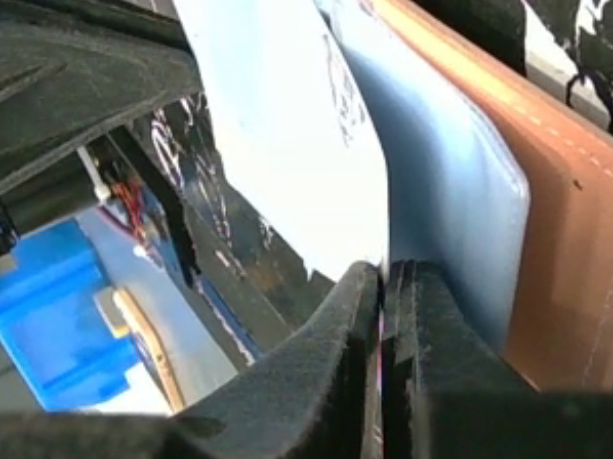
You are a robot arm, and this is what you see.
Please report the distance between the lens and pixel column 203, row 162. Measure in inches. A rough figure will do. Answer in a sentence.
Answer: In this image, the depth of pixel column 203, row 162 is roughly 12 in.
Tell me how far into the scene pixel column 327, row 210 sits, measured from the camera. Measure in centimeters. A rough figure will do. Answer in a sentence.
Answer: The camera is separated from pixel column 327, row 210 by 18 cm.
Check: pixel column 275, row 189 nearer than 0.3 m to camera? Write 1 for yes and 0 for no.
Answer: 1
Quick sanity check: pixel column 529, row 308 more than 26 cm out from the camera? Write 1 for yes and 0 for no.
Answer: 0
